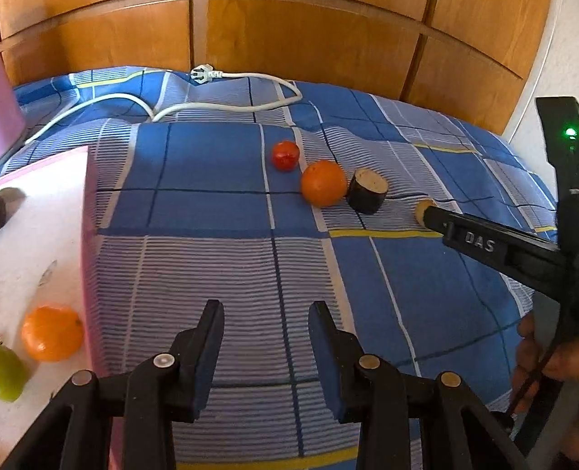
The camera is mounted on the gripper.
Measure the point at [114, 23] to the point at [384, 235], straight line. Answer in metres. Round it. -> 0.47 m
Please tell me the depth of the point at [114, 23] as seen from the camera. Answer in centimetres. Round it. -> 27 cm
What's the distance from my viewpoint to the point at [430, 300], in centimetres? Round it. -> 19 cm
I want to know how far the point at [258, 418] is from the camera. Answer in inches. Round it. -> 5 in
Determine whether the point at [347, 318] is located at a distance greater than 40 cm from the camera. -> nope
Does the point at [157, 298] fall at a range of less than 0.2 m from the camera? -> yep
